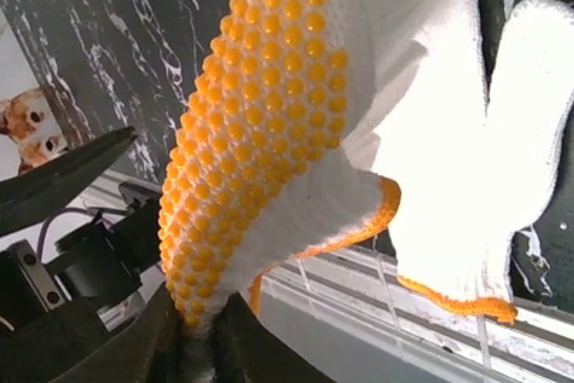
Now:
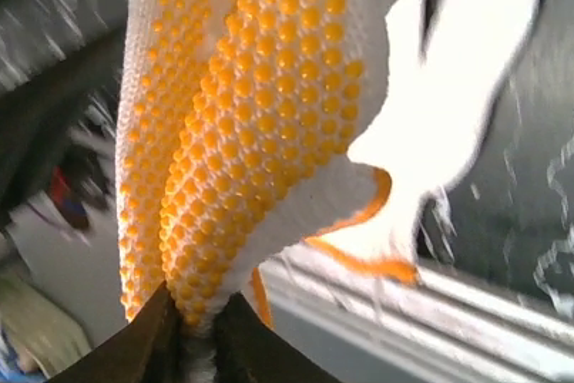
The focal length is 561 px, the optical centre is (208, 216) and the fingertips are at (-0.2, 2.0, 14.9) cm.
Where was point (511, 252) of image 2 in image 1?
out of view
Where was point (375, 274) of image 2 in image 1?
[474, 315]
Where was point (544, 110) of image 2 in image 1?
out of view
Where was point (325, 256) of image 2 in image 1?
[425, 299]
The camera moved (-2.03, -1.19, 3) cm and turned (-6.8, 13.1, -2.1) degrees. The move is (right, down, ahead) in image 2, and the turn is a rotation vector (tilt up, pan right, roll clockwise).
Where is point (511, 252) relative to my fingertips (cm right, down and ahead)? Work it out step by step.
In image 1: out of view, so can't triangulate
Estimated depth ≈ 25.7 cm
Right of the camera = (x − centre x) × depth ÷ focal length = (511 − 208) × 25.7 ÷ 561 = 13.9 cm
Down from the camera = (y − centre y) × depth ÷ focal length = (252 − 216) × 25.7 ÷ 561 = 1.6 cm
From the fingertips = (right, down, depth) − fingertips = (13.9, 1.6, 25.7) − (-0.2, 2.0, 14.9) = (14.1, -0.4, 10.8) cm
Between the fingers? no
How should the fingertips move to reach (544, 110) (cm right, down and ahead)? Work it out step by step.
In image 1: out of view, so can't triangulate
Estimated depth ≈ 21.1 cm
Right of the camera ≈ 12.8 cm
Down from the camera ≈ -4.1 cm
From the fingertips = (right, down, depth) − fingertips = (12.8, -4.1, 21.1) − (-0.2, 2.0, 14.9) = (13.0, -6.1, 6.2) cm
Between the fingers? no
